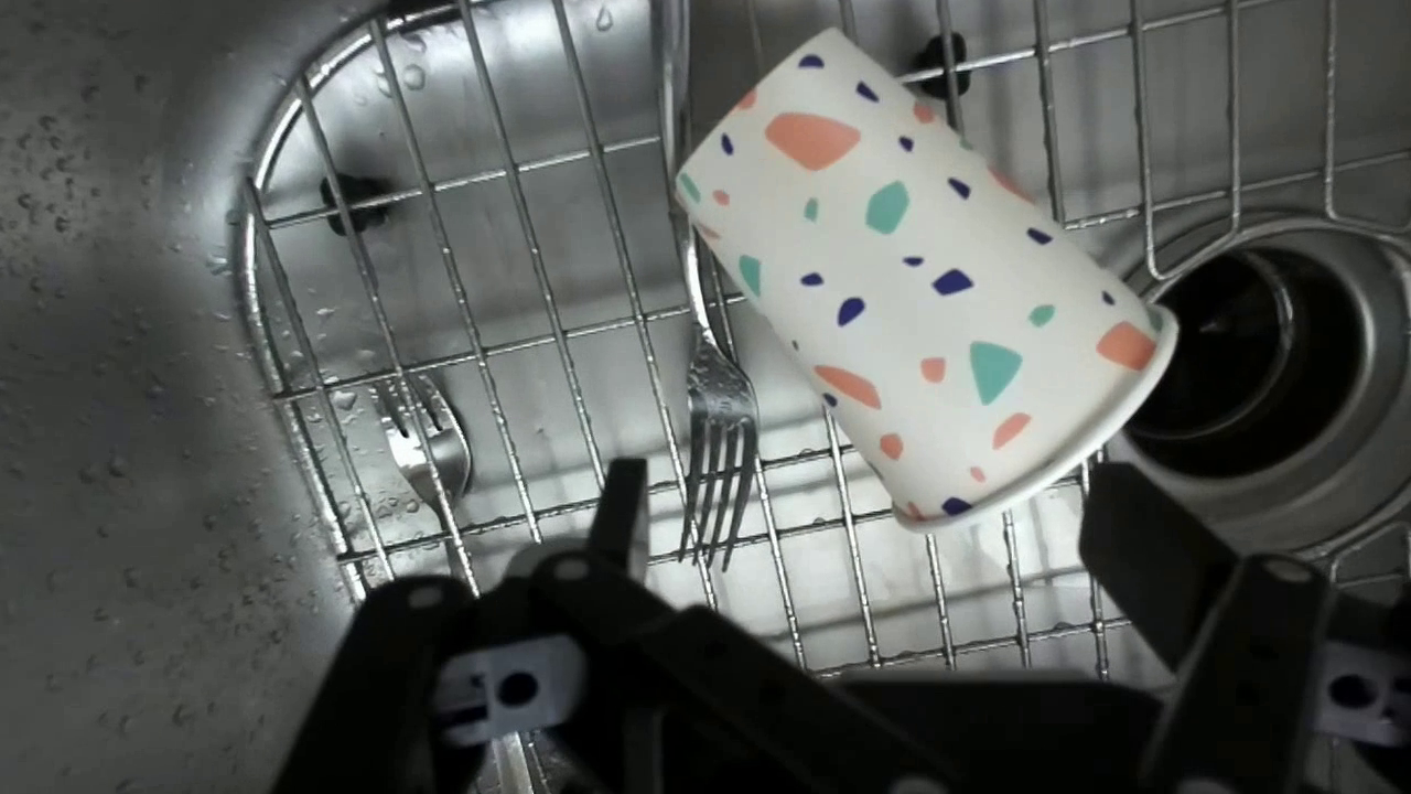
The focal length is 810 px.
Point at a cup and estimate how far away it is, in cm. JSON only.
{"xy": [926, 288], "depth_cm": 18.0}
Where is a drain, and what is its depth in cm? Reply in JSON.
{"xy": [1225, 342], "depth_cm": 33.7}
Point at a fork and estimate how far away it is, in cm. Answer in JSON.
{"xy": [722, 407], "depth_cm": 26.9}
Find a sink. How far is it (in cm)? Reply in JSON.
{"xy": [122, 330], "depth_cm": 23.2}
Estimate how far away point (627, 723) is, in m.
0.097
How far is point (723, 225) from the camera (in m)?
0.198
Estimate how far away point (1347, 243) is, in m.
0.270
